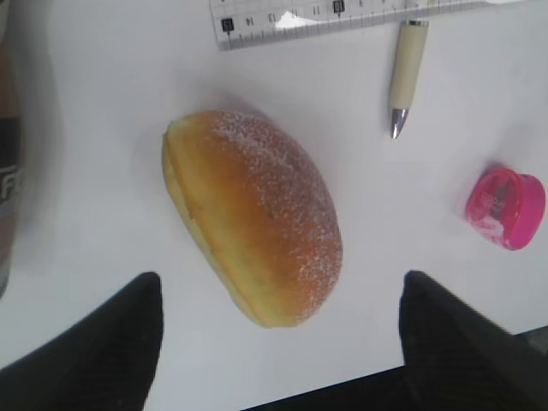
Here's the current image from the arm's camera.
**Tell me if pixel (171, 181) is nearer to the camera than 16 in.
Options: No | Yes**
Yes

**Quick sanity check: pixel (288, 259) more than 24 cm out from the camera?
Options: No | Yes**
No

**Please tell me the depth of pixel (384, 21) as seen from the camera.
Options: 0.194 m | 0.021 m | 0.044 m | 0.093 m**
0.194 m

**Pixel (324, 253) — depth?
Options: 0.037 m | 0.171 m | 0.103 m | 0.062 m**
0.171 m

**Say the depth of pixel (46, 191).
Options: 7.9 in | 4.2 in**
7.9 in

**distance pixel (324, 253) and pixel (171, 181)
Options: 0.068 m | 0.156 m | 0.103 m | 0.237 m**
0.068 m

